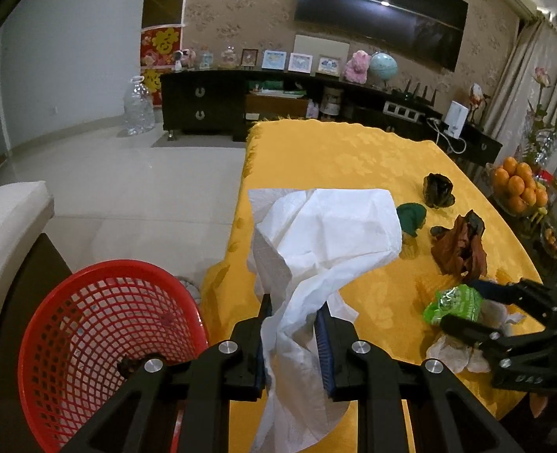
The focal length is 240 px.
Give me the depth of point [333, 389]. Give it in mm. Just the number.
59

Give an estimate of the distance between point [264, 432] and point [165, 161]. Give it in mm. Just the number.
1306

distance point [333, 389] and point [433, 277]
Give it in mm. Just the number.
220

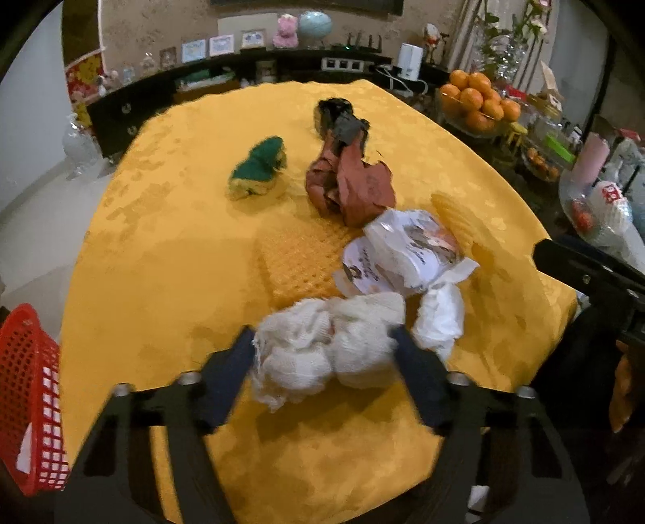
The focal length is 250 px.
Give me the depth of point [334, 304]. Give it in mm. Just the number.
118

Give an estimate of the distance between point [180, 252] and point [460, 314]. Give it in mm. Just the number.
196

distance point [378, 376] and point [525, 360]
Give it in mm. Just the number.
133

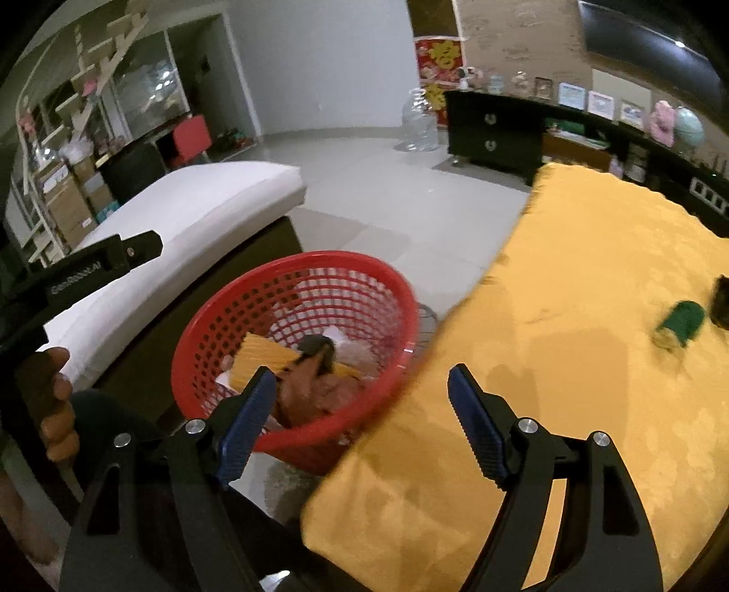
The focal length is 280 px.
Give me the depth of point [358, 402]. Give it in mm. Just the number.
147

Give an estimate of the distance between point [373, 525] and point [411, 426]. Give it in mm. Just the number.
65

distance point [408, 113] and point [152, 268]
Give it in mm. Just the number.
1735

